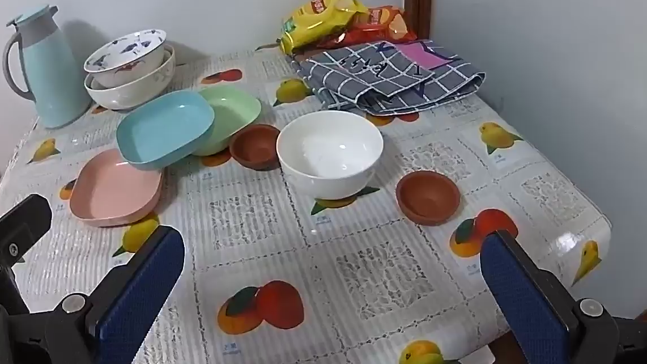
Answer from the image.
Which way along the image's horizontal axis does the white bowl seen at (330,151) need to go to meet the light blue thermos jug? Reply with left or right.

left

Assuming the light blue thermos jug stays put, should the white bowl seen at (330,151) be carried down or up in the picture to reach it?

up

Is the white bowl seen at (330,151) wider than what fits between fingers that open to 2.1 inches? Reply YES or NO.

YES

